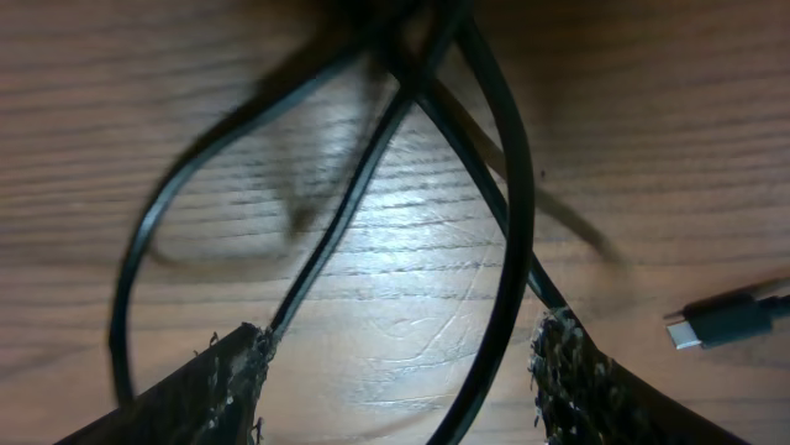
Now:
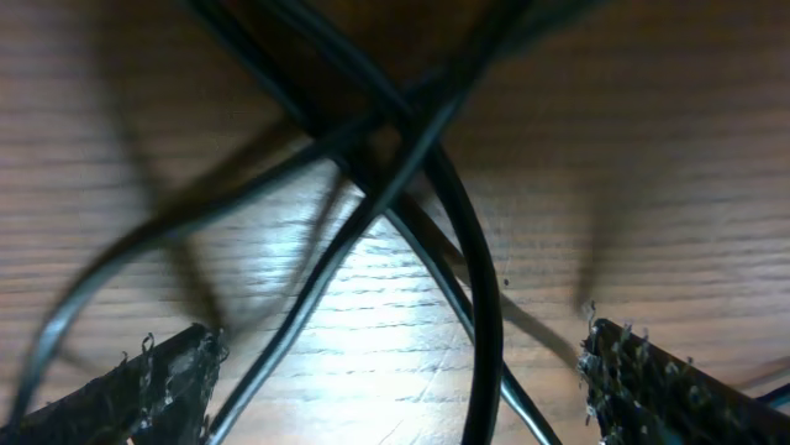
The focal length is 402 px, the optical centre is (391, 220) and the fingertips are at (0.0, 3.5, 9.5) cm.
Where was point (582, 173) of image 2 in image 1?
[619, 54]
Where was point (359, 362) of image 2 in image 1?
[407, 259]
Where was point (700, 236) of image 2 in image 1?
[741, 117]
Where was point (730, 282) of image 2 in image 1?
[773, 167]
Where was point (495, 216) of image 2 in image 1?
[532, 105]
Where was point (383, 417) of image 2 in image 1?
[431, 314]
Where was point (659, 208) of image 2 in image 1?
[698, 87]
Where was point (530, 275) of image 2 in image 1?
[566, 165]
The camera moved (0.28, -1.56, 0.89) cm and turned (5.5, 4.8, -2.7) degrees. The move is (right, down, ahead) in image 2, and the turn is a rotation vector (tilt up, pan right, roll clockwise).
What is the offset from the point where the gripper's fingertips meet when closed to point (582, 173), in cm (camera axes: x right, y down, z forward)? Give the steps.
Match in image 1: (619, 54)
Lens distortion: small
Corrected for the turn = (619, 54) rotated by (-5.5, -4.8, 2.7) degrees = (576, 113)
Disparity in y = 113 - 173 = -60 px
Pixels from centre = 113 - 220 = -107 px
Depth = (focal length × move down - pixels from centre × move ahead) / disparity = (402 × (-1.56) - (-107) × 0.89) / (-60) = (-627.12 - (-95.23)) / (-60) = -531.89 / (-60) = 8.9 cm
Right of the camera = (x - centre x) × depth / focal length = (582 - 391) × 8.9 / 402 = 4.2 cm
Down from the camera = (y - centre y) × depth / focal length = (173 - 220) × 8.9 / 402 = -1.0 cm
From the fingertips = (right, down, depth) - fingertips = (4.2, -1.0, 8.9) - (0.0, 3.5, 9.5) = (4.2, -4.5, -0.6) cm
Between the fingers? no
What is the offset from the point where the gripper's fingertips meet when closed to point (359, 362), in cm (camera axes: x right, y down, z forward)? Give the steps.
Match in image 1: (407, 259)
Lens distortion: small
Corrected for the turn = (407, 259) rotated by (-5.5, -4.8, 2.7) degrees = (370, 298)
Disparity in y = 298 - 362 = -64 px
Pixels from centre = 298 - 220 = 78 px
Depth = (focal length × move down - pixels from centre × move ahead) / disparity = (402 × (-1.56) - 78 × 0.89) / (-64) = (-627.12 - 69.42) / (-64) = -696.54 / (-64) = 10.9 cm
Right of the camera = (x - centre x) × depth / focal length = (359 - 391) × 10.9 / 402 = -0.9 cm
Down from the camera = (y - centre y) × depth / focal length = (362 - 220) × 10.9 / 402 = 3.9 cm
From the fingertips = (right, down, depth) - fingertips = (-0.9, 3.9, 10.9) - (0.0, 3.5, 9.5) = (-0.9, 0.4, 1.4) cm
Between the fingers? maybe
